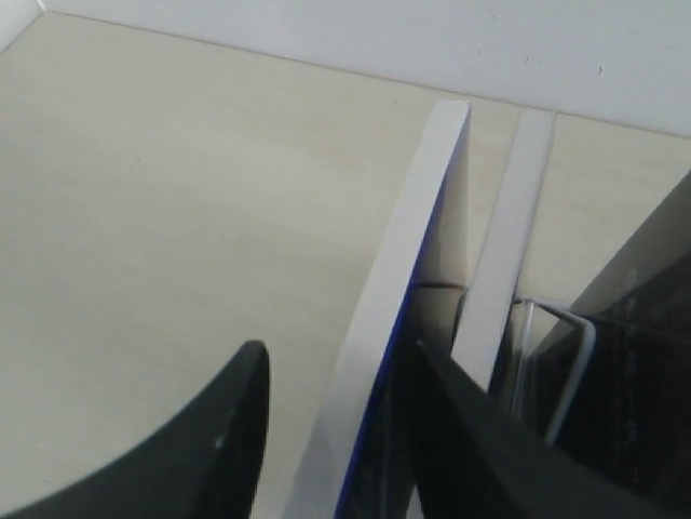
farther from viewpoint the spot at (160, 466) vs the blue book at (375, 303):
The blue book at (375, 303)
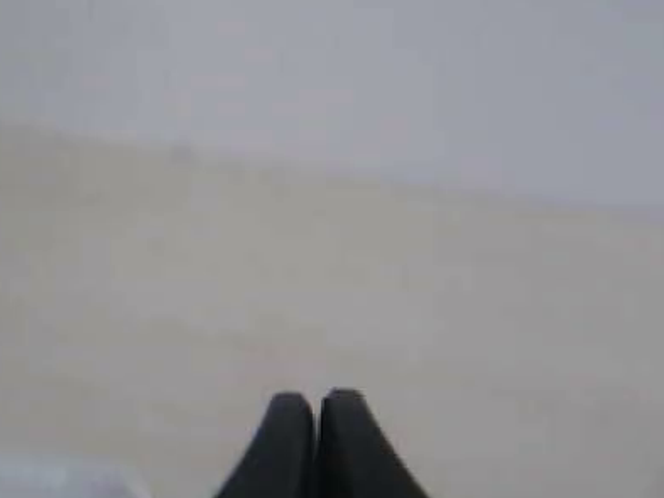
farther from viewpoint the spot at (124, 323) vs the spot at (266, 46):
The spot at (266, 46)
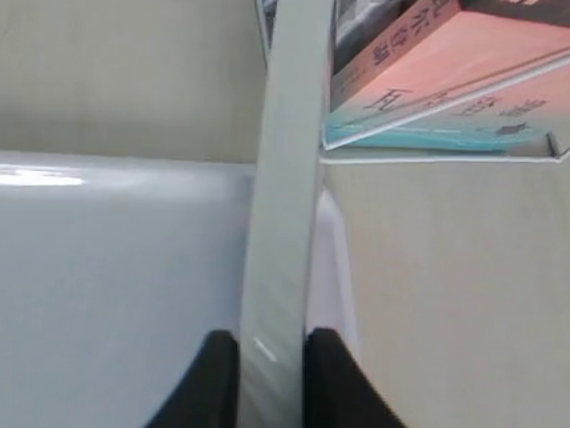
farther from viewpoint the pink-spined book at (463, 49) vs the spot at (251, 9):
The spot at (251, 9)
